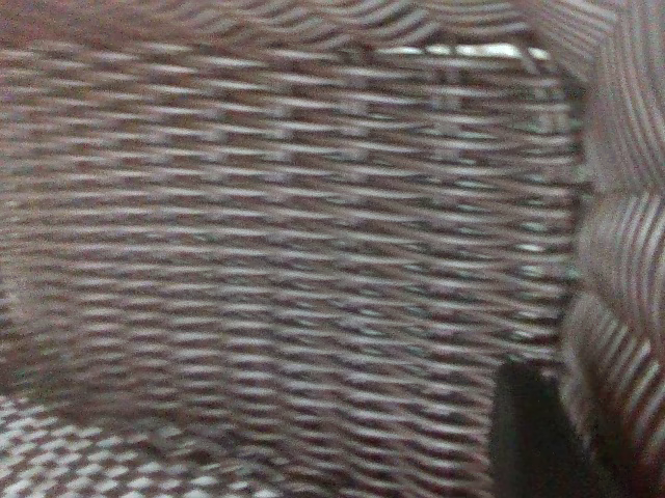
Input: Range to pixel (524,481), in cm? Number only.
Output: 8.7
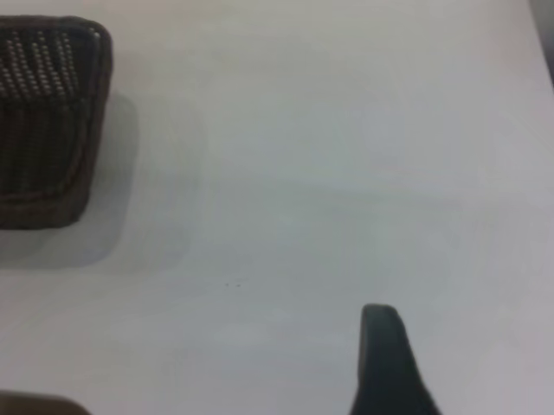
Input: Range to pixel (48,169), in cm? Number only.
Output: 49.7
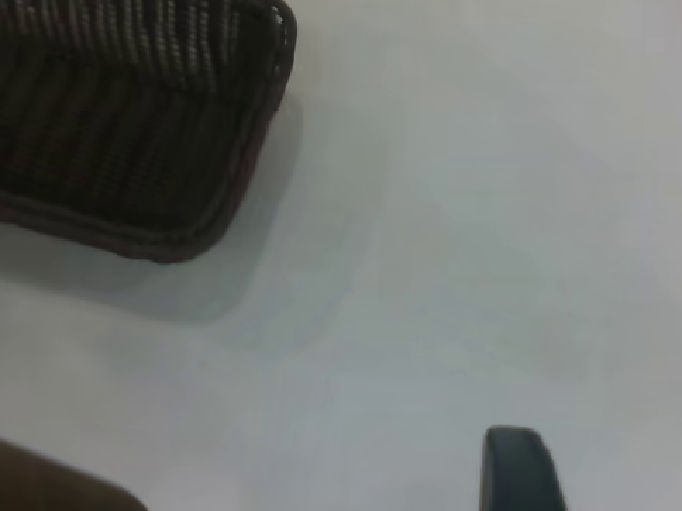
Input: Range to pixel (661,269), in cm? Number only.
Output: 57.7
